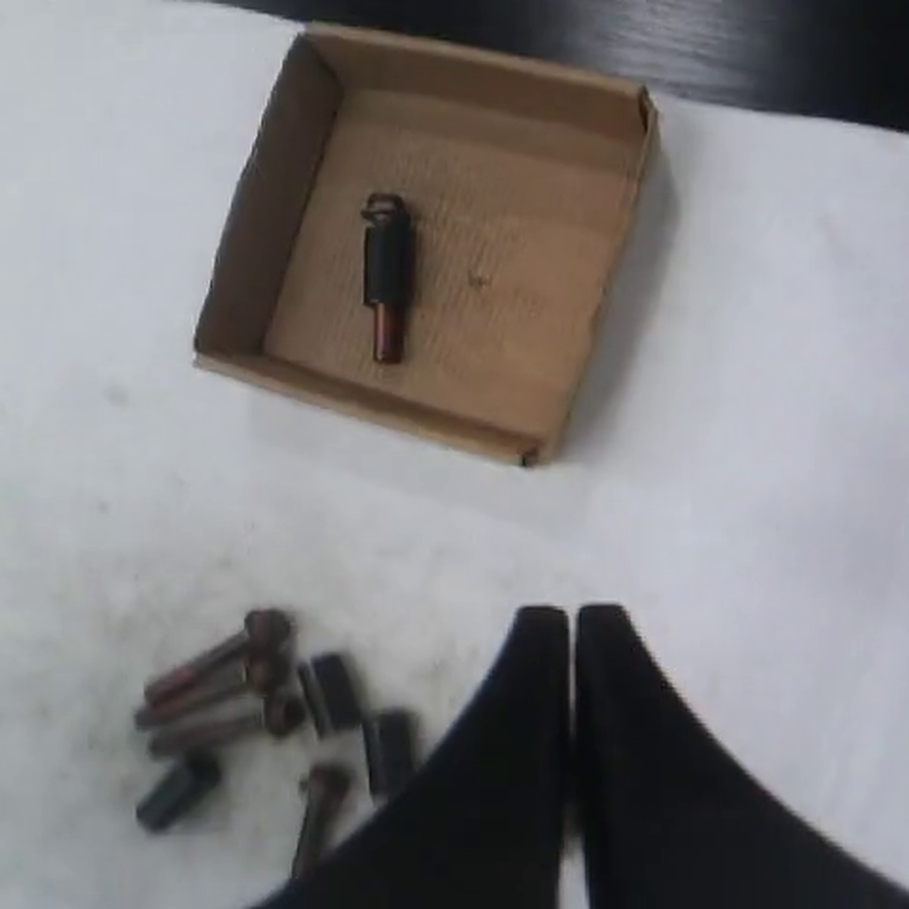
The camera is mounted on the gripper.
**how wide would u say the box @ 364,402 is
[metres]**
0.163

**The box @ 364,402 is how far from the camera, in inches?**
15.2

